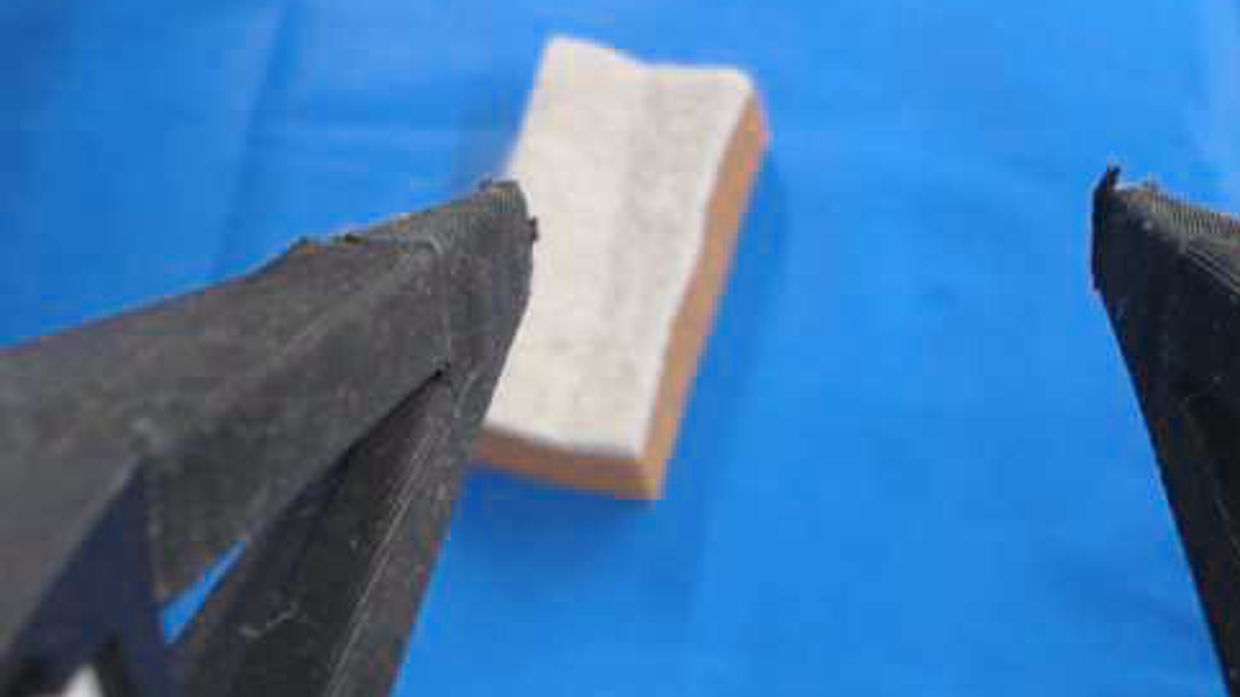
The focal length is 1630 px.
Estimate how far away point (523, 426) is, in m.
0.355
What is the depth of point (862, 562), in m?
0.366
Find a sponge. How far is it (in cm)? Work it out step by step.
Pixel: (618, 262)
Edge pixels: (554, 482), (658, 64)
Apparent size = √((658 - 554)² + (482 - 64)²) = 431 px
True size ≈ 10.4 cm
Distance from the camera = focal length · true size / apparent size = 1630 · 10.4 / 431 = 39.3 cm
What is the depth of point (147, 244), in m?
0.414
